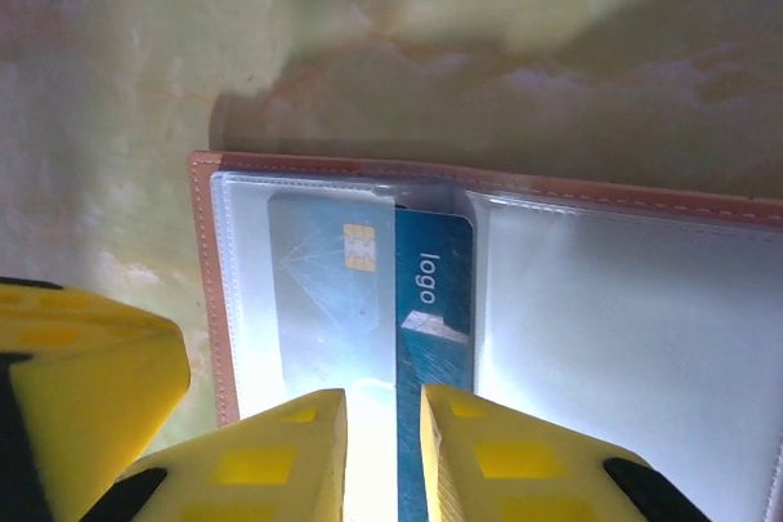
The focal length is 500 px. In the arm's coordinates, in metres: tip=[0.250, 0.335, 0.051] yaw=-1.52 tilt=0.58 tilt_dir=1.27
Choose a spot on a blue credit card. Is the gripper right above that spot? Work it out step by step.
Blue credit card: pixel (435, 242)
Going straight down, the gripper lands at: (436, 357)
Error right in the image ≈ -0.001 m
Error up in the image ≈ 0.026 m
Image right, in the arm's axes = (cos(yaw), sin(yaw)) = (cos(-1.52), sin(-1.52)) = (0.051, -0.999)
Image up, in the arm's axes = (-sin(yaw), cos(yaw)) = (0.999, 0.051)
Move = error right * image right + error up * image up = -0.001 * (0.051, -0.999) + 0.026 * (0.999, 0.051) = (0.026, 0.002) m
New position = tip + move = (0.250, 0.335) + (0.026, 0.002) = (0.276, 0.337) m
Distance to move = sqrt(0.026^2 + 0.002^2) = 0.026 m
Lined up (within 0.02 m)? 0.026 >= 0.02, so no
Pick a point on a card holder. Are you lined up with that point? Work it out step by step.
Card holder: pixel (630, 322)
Going straight down, the gripper lands at: (436, 357)
Error right in the image ≈ 0.037 m
Error up in the image ≈ 0.016 m
Image right, in the arm's axes = (cos(yaw), sin(yaw)) = (cos(-1.52), sin(-1.52)) = (0.051, -0.999)
Image up, in the arm's axes = (-sin(yaw), cos(yaw)) = (0.999, 0.051)
Move = error right * image right + error up * image up = 0.037 * (0.051, -0.999) + 0.016 * (0.999, 0.051) = (0.018, -0.036) m
New position = tip + move = (0.250, 0.335) + (0.018, -0.036) = (0.268, 0.299) m
Distance to move = sqrt(0.018^2 + (-0.036)^2) = 0.040 m
Lined up (within 0.02 m)? 0.040 >= 0.02, so no
